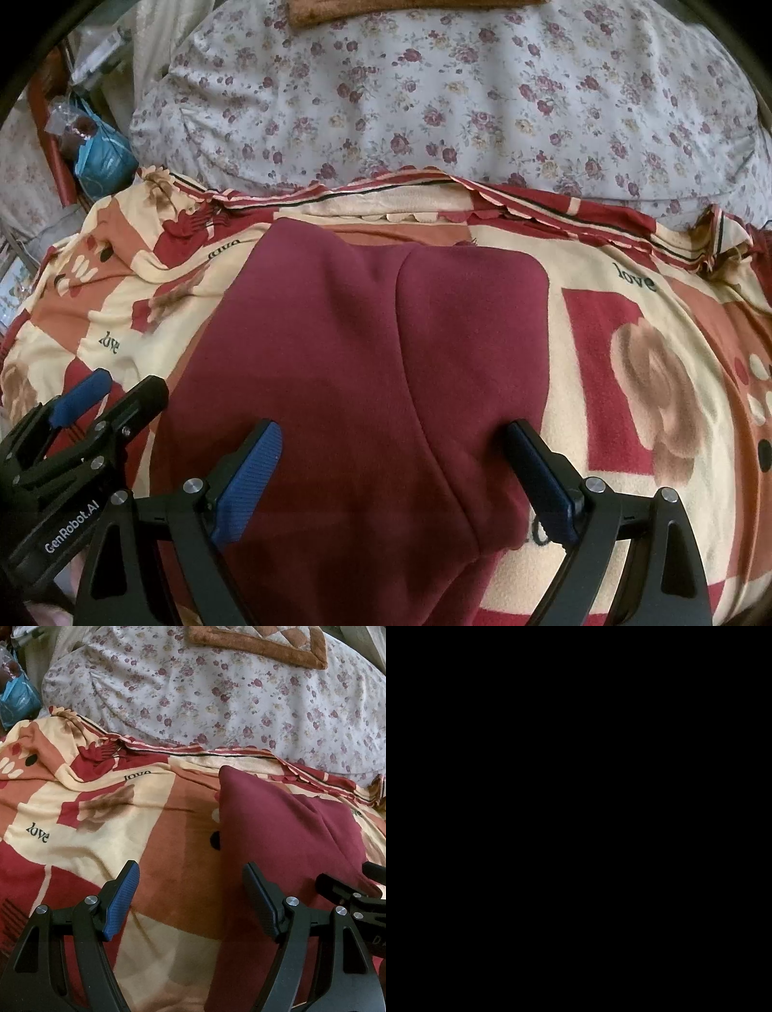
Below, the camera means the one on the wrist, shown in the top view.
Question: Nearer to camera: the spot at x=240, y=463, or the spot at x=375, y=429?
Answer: the spot at x=240, y=463

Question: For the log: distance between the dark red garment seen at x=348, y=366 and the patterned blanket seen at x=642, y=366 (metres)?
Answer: 0.209 metres

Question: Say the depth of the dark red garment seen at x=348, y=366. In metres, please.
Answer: 0.132 metres

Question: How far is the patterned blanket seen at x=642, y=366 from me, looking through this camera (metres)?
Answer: 0.162 metres

